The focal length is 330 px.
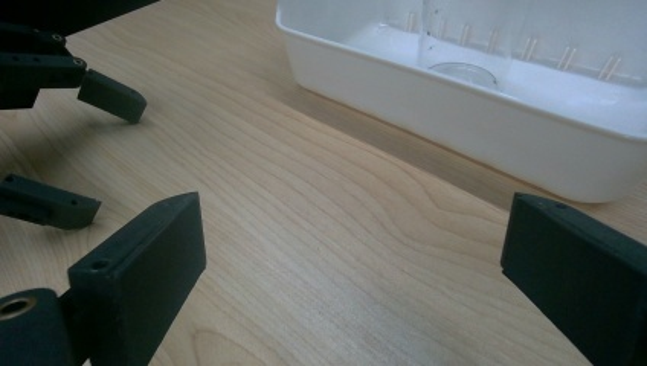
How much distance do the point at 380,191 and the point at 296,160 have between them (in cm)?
5.6

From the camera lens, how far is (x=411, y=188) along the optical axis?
180 millimetres

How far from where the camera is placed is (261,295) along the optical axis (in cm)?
14.7

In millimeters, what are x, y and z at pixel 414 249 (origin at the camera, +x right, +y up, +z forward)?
(43, -31, 155)

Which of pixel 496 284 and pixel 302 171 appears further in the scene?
pixel 302 171

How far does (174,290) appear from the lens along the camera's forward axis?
0.076m

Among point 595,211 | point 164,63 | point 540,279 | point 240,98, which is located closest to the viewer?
point 540,279

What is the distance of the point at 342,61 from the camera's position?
195mm

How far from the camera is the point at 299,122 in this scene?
0.229 meters

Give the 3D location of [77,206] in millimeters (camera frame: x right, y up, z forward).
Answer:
(-125, -12, 168)

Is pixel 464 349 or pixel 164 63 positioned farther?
pixel 164 63

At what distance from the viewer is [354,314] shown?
0.137 meters

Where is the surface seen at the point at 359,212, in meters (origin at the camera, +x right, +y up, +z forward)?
(0.019, -0.016, 0.173)

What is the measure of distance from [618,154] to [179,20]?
41.8cm

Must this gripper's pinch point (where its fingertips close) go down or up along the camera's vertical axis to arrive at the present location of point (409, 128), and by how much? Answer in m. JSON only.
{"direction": "up", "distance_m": 0.039}

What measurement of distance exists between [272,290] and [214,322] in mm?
27

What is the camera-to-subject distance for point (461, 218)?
164 millimetres

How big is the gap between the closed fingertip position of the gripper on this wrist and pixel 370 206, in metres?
0.064

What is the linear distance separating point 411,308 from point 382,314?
0.012 meters

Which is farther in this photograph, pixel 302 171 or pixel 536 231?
pixel 302 171

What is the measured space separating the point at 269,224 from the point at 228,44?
22.9cm

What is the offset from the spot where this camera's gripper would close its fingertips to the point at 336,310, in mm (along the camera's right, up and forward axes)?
(-3, -47, 27)

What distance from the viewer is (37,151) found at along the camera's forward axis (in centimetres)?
23.7

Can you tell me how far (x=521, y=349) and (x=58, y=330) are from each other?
5.55 inches

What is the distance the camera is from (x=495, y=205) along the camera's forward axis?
167 mm

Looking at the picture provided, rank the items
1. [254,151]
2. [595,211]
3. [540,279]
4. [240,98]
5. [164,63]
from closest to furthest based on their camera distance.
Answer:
[540,279], [595,211], [254,151], [240,98], [164,63]

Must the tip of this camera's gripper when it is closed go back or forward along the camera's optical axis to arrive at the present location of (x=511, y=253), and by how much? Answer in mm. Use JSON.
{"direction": "back", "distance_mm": 22}
